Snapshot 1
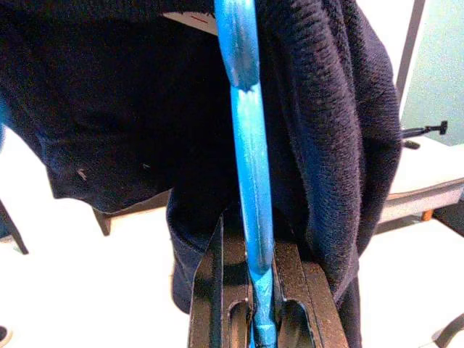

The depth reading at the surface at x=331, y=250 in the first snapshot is 3 inches.
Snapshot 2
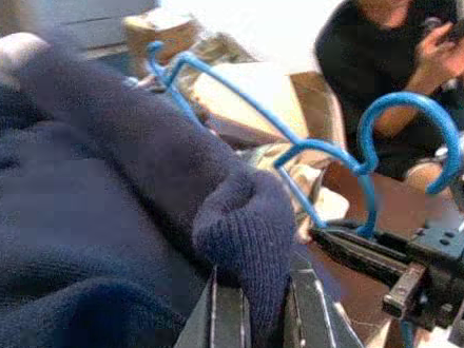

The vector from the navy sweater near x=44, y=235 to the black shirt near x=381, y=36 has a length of 38 inches.
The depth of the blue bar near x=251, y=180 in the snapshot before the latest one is 2 inches.
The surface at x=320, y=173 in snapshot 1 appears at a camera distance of 3 inches.
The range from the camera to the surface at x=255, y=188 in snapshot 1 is 2 inches.
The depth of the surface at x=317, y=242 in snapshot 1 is 3 inches.
